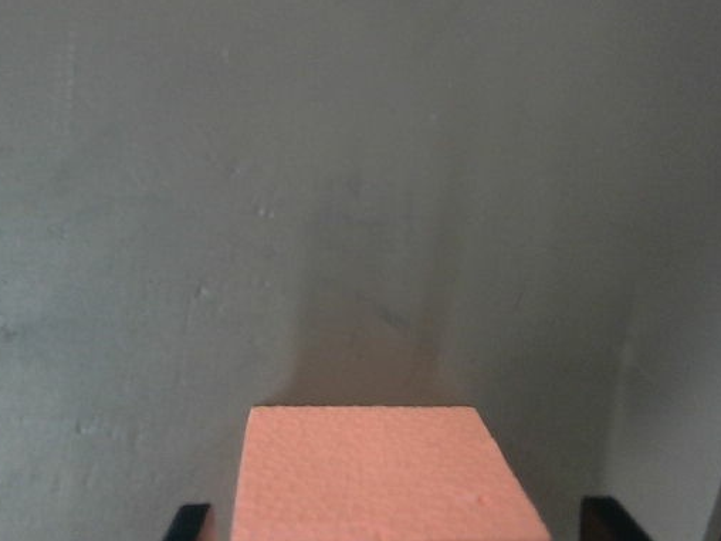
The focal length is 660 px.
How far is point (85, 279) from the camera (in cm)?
16.5
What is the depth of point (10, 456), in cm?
17.3
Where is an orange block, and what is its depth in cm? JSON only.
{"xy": [381, 514], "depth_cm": 12.4}
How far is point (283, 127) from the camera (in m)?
0.159
